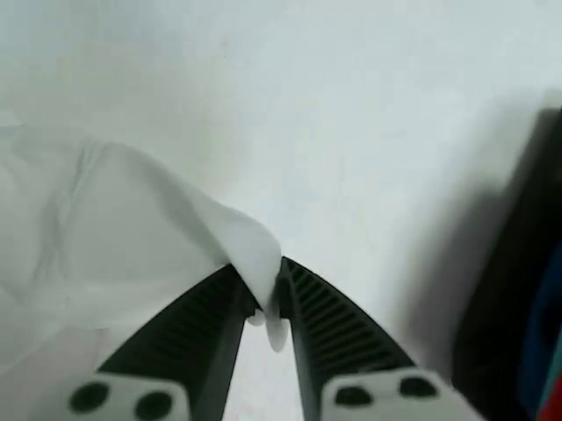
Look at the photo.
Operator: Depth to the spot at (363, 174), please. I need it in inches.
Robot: 7.5
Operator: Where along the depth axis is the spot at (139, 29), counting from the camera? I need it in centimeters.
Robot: 18.0
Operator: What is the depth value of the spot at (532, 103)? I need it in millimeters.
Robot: 191
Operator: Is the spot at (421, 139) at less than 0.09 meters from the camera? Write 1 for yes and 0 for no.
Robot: 0
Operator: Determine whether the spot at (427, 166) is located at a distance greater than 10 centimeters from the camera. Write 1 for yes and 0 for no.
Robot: 1
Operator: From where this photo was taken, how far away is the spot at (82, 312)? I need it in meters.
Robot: 0.153
